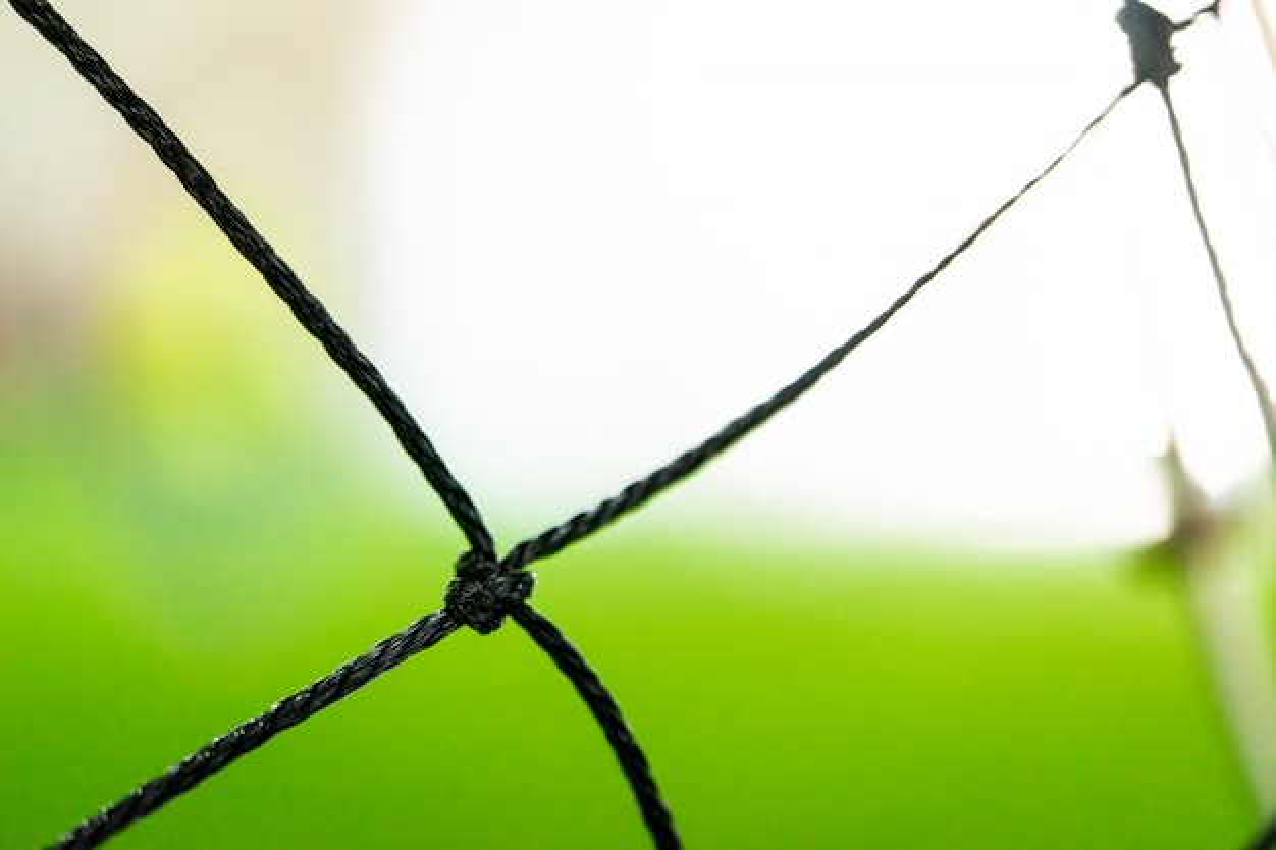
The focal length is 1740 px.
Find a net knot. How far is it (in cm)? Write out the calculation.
Location: (486, 592)
Endpoints: (445, 600), (535, 581)
Span in pixels = sqrt((535 - 445)**2 + (600 - 581)**2) = 92 px
Real span ~ 1.0 cm
Distance from the camera = focal length * real span / span in pixels = 1740 * 1.0 / 92 = 18.9 cm
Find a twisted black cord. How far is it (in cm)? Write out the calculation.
Location: (777, 402)
Endpoints: (514, 567), (1132, 90)
Span in pixels = sqrt((1132 - 514)**2 + (567 - 90)**2) = 781 px
Real span ~ 8.2 cm
Distance from the camera = focal length * real span / span in pixels = 1740 * 8.2 / 781 = 18.3 cm
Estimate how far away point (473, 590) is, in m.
0.197
